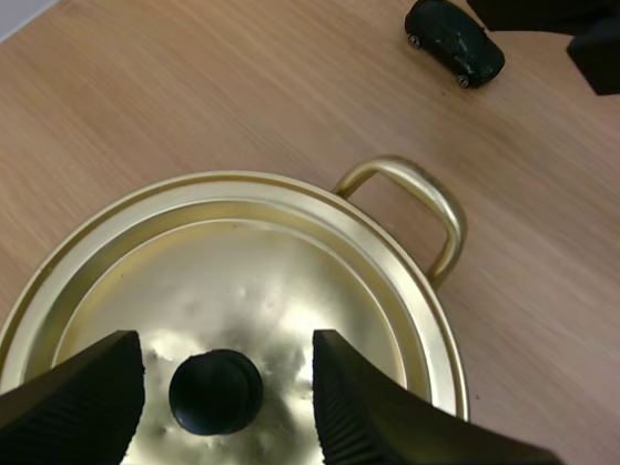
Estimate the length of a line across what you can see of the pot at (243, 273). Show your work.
Actual size ≈ 16.4 cm
Edge pixels: (0, 335), (451, 329)
Apparent size = √((451 - 0)² + (335 - 329)²) = 451 px
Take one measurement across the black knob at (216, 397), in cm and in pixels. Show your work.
Actual size ≈ 2.4 cm
Edge pixels: (216, 350), (216, 434)
Apparent size = 434 - 350 = 84 px
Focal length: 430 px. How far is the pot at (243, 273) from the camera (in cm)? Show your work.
Depth = focal length · actual size / apparent size = 430 · 16.4 / 451 = 15.6 cm
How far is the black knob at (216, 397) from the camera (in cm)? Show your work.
Depth = focal length · actual size / apparent size = 430 · 2.4 / 84 = 12.3 cm
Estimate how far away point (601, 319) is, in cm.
22.4
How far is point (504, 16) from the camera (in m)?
0.184
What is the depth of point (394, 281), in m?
0.159
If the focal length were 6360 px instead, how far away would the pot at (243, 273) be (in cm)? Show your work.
Depth = focal length · actual size / apparent size = 6360 · 16.4 / 451 = 231.3 cm
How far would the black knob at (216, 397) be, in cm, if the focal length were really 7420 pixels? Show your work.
Depth = focal length · actual size / apparent size = 7420 · 2.4 / 84 = 212.0 cm
